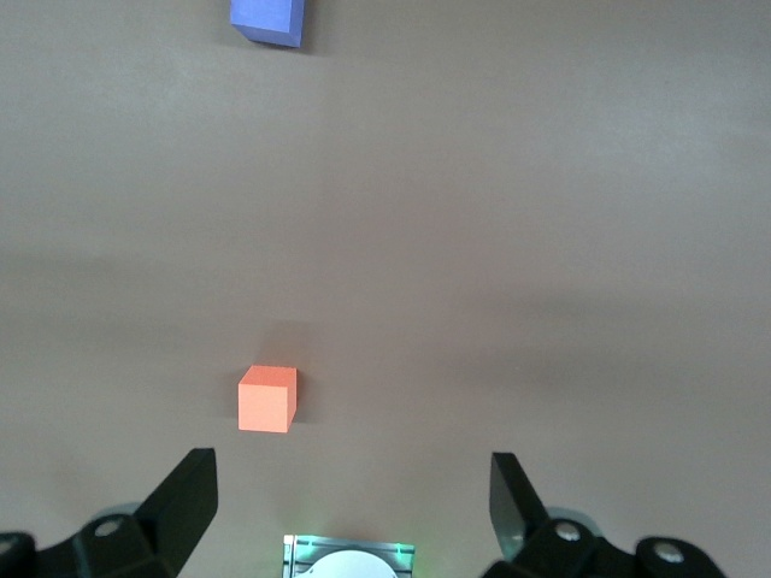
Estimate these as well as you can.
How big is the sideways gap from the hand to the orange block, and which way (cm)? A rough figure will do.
13 to the left
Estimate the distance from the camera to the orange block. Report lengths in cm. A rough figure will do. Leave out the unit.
57
